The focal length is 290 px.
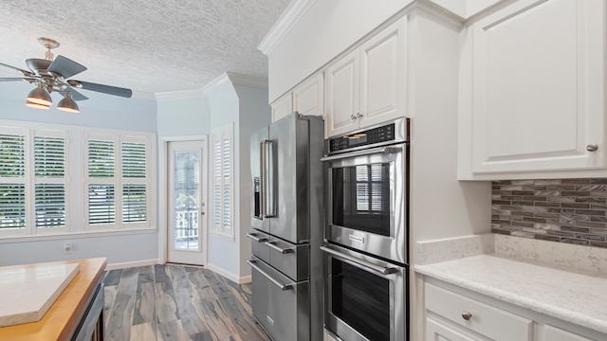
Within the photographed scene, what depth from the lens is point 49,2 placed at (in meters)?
2.23

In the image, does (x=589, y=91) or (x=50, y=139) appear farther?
(x=50, y=139)

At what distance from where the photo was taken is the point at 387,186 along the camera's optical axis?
1.50m

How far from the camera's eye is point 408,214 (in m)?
1.41

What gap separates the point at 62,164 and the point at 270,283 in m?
3.85

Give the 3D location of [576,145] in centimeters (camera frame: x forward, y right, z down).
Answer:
(118, 110, -10)

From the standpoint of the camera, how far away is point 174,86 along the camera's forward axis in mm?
4316

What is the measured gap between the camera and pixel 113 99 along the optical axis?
172 inches

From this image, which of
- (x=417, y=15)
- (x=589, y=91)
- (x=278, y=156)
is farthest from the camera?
(x=278, y=156)

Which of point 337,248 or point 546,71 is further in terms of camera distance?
point 337,248

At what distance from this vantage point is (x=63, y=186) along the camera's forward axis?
166 inches

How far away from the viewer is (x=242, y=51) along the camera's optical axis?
10.4ft

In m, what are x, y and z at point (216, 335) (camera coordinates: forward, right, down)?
(2.56, -0.76, 1.45)

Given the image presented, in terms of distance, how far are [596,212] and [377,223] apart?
0.97m

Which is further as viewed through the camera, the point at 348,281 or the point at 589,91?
the point at 348,281

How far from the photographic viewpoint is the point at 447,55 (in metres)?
1.54

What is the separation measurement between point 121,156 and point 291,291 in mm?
3920

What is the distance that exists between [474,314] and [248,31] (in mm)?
2715

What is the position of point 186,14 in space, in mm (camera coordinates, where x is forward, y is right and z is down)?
(2432, -971, -1294)

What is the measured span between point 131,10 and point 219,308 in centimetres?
290

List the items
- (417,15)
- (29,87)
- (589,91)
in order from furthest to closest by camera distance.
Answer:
(29,87) → (417,15) → (589,91)

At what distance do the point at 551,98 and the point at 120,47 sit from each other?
3.57m

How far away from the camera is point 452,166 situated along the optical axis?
1.57 metres
